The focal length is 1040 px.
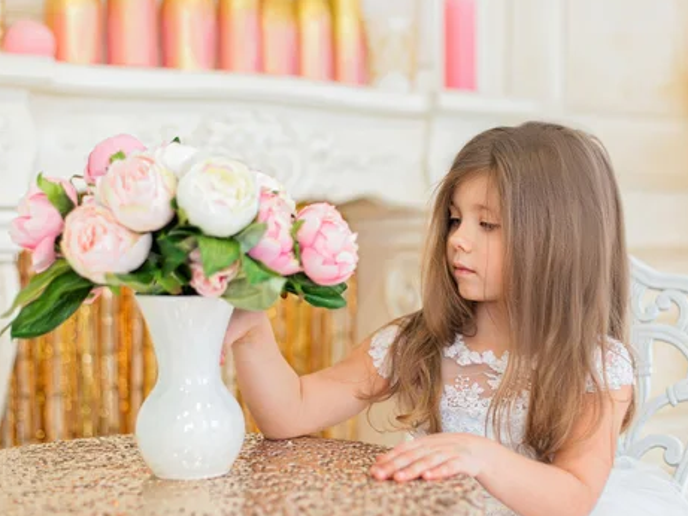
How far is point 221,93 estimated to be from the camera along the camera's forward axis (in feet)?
6.75

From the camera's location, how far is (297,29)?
230cm

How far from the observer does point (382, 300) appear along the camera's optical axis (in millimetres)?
2583

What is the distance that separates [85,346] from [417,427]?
0.94 meters

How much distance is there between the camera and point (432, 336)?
5.50 feet

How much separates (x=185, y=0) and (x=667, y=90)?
1.45 meters

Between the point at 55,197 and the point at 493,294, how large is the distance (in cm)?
70

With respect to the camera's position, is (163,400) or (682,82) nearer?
(163,400)

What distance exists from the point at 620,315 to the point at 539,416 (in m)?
0.25

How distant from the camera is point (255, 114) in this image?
2.11 metres

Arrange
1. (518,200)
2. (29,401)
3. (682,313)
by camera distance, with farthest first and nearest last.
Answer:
1. (29,401)
2. (682,313)
3. (518,200)

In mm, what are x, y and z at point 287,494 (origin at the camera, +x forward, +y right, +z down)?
(1116, -61, 254)

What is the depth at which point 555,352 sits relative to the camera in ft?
4.96

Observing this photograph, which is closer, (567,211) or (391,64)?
(567,211)

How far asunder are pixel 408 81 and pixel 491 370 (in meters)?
0.95

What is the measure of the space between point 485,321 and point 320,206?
57 centimetres

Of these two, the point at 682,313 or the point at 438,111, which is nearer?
the point at 682,313

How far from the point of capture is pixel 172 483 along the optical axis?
1168 mm

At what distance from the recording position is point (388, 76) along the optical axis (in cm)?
236

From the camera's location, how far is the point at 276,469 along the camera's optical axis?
1.25 meters

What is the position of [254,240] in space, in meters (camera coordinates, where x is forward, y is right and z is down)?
(1.09, -0.09, -0.02)

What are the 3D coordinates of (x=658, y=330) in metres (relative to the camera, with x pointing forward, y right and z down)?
(1.87, 0.57, 0.13)

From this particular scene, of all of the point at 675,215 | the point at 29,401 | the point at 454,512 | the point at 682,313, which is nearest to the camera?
the point at 454,512
